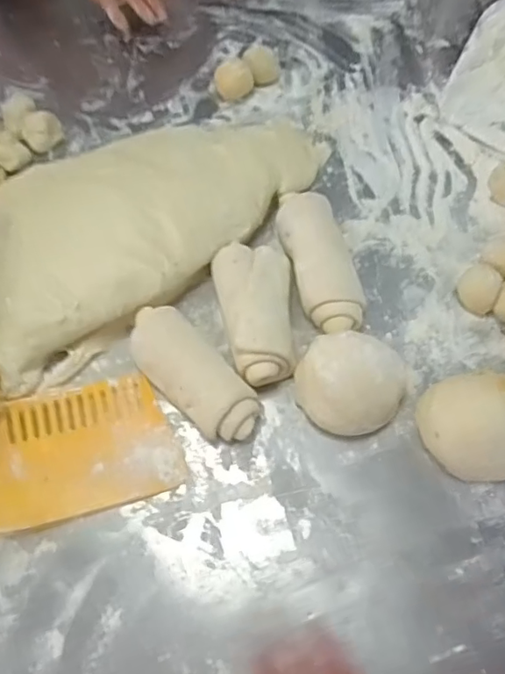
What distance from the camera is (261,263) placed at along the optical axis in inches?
21.91

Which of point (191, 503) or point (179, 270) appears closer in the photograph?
point (191, 503)

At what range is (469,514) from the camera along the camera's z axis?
18.44 inches

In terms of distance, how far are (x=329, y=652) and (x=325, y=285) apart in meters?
0.33

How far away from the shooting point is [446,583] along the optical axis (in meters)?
0.44

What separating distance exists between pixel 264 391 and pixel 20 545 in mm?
258

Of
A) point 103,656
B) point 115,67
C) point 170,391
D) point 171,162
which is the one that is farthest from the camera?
point 115,67

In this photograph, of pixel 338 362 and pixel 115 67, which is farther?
pixel 115 67

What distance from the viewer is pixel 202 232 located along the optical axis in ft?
1.86

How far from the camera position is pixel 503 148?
2.189ft

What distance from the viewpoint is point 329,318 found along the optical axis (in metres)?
0.54

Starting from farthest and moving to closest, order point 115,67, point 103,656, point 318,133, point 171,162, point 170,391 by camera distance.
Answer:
point 115,67 > point 318,133 > point 171,162 > point 170,391 > point 103,656

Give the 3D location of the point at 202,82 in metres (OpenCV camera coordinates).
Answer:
(-0.060, -0.315, 0.738)

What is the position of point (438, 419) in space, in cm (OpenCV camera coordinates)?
(16.6, 7.5, 47.4)

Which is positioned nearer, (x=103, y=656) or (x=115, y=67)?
(x=103, y=656)

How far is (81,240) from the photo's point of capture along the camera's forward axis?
0.56 metres

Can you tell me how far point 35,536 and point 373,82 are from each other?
0.66m

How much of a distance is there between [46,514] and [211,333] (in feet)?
0.76

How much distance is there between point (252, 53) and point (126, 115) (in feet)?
0.56

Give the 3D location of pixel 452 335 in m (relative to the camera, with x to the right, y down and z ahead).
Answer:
(0.205, 0.001, 0.553)

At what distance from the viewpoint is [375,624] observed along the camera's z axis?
0.43 m

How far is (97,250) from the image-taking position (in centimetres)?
55.3

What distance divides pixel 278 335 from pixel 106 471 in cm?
20.1
